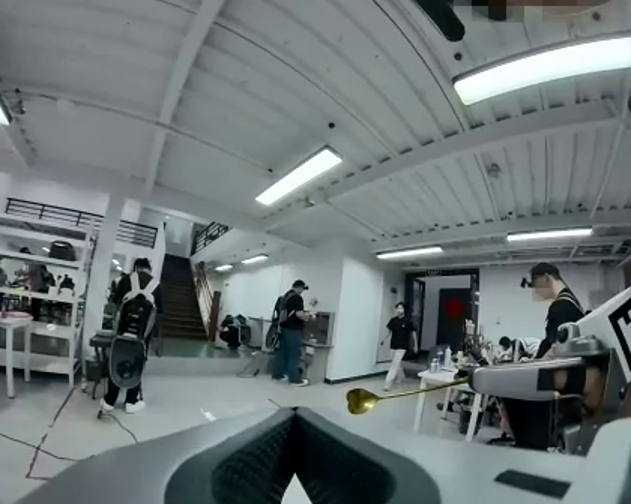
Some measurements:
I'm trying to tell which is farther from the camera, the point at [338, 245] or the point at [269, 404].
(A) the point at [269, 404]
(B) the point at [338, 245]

(B)

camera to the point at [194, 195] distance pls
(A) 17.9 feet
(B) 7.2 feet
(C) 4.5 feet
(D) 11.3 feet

(D)

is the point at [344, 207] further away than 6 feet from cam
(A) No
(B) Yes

(B)

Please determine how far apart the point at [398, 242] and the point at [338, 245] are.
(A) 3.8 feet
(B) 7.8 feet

(A)

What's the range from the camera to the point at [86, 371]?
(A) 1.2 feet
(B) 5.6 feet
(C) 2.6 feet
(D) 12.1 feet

(B)

